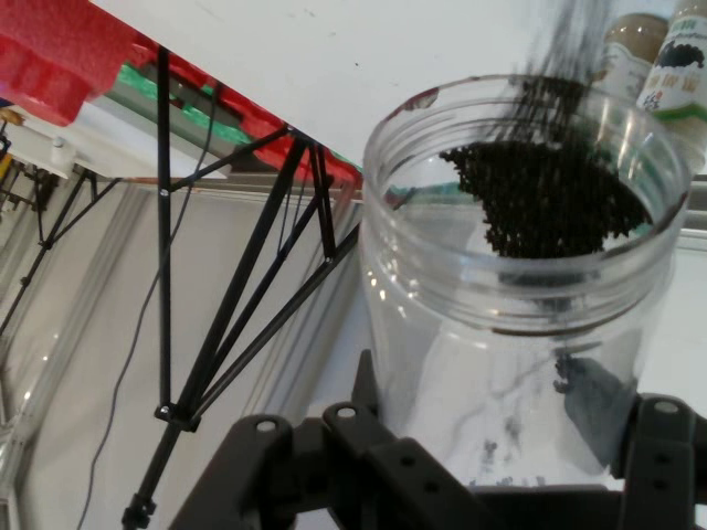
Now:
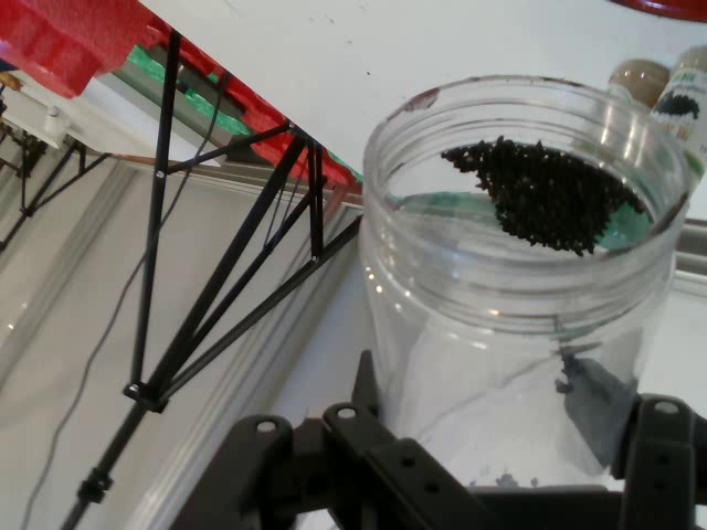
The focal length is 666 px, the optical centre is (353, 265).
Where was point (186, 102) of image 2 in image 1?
[184, 117]
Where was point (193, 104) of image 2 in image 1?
[192, 118]
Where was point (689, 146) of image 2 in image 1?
[697, 96]
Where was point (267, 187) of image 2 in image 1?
[273, 193]
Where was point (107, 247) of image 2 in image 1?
[127, 271]
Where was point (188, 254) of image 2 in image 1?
[206, 269]
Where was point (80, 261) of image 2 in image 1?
[102, 287]
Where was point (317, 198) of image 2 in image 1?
[324, 200]
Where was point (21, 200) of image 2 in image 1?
[39, 234]
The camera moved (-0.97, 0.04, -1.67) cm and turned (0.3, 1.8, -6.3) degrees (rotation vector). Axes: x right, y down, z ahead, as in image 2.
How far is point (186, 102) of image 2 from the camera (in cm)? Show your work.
Match in image 1: (184, 117)
Lens distortion: small
Without the rotation = (184, 117) rotated by (-0.3, -1.8, 6.3) degrees = (179, 101)
Disparity in x = 179 - 186 = -7 px, too small to triangulate
Estimated depth ≈ 129.9 cm
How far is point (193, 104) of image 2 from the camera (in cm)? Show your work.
Match in image 1: (192, 118)
Lens distortion: small
Without the rotation = (192, 118) rotated by (-0.3, -1.8, 6.3) degrees = (187, 102)
Disparity in x = 187 - 193 = -6 px, too small to triangulate
Estimated depth ≈ 128.0 cm
